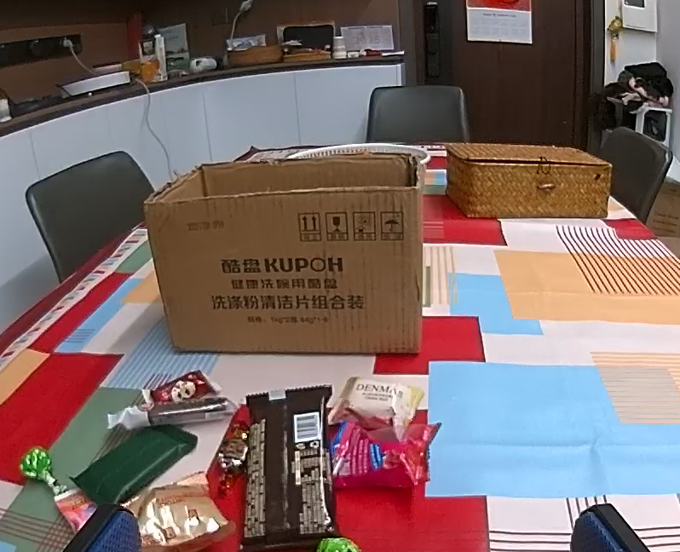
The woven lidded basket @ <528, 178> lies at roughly 764 millimeters from the camera.
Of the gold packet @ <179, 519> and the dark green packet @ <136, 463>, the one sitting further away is the dark green packet.
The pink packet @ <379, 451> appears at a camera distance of 307 millimeters.
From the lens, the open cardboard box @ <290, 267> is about 428 millimeters away.
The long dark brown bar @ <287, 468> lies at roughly 306 millimeters from the camera.
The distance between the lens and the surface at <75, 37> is 1885 millimeters.
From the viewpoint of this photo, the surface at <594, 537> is 87 millimeters away.
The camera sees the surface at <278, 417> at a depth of 341 millimeters.
